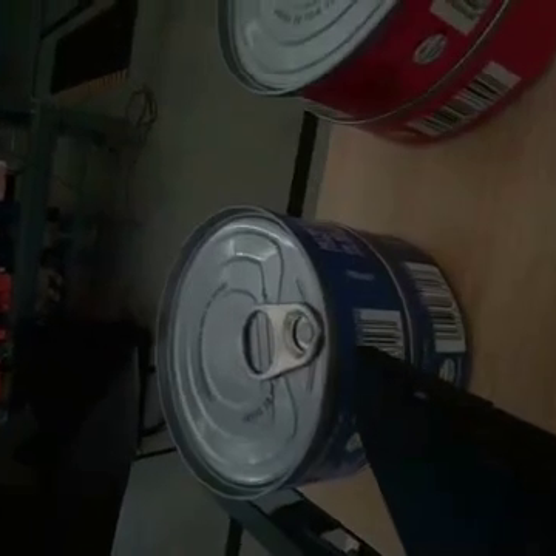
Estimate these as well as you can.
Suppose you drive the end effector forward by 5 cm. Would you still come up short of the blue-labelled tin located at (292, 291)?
No.

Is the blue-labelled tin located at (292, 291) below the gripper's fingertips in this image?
No.

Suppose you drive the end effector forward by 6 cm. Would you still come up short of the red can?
No.

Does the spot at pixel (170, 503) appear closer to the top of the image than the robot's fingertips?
No.

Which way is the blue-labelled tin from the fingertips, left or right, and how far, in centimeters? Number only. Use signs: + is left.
-1.1

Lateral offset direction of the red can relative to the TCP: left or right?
right

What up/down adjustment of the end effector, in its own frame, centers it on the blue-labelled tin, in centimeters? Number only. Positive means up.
+0.9

